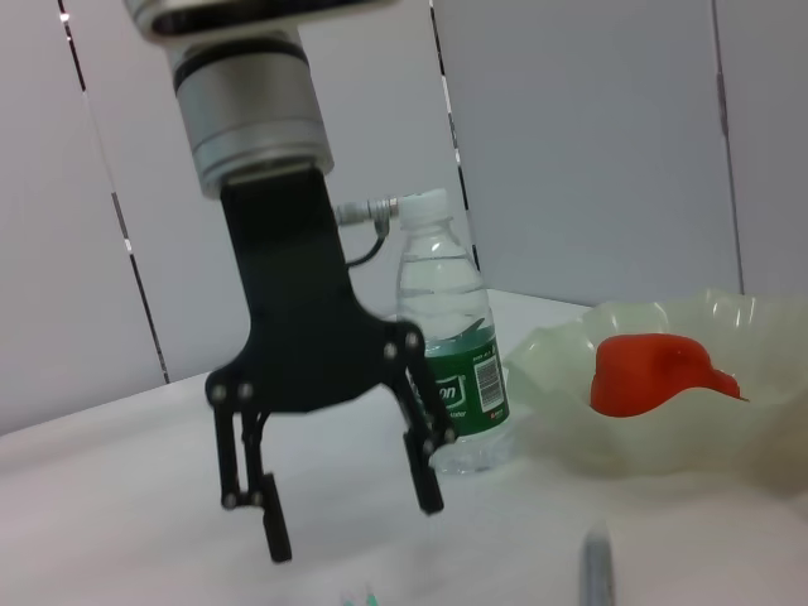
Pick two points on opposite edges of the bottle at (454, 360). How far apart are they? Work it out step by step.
Actual size ≈ 17.4 cm
Edge pixels: (417, 195), (480, 470)
Size in pixels = √((480 - 417)² + (470 - 195)²) = 282 px
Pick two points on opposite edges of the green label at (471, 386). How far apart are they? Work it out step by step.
Actual size ≈ 5.1 cm
Edge pixels: (462, 353), (484, 429)
Size in pixels = √((484 - 462)² + (429 - 353)²) = 79 px
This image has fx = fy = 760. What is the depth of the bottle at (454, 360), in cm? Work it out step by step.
Depth = focal length × actual size / size in pixels = 760 × 17.4 / 282 = 46.9 cm
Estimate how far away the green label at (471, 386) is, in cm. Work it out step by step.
Depth = focal length × actual size / size in pixels = 760 × 5.1 / 79 = 49.1 cm
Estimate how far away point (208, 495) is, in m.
0.531
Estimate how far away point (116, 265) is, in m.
0.828
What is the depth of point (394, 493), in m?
0.480
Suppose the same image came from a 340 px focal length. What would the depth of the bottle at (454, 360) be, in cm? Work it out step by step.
Depth = focal length × actual size / size in pixels = 340 × 17.4 / 282 = 21.0 cm
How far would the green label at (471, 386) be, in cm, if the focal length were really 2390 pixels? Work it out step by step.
Depth = focal length × actual size / size in pixels = 2390 × 5.1 / 79 = 154.3 cm
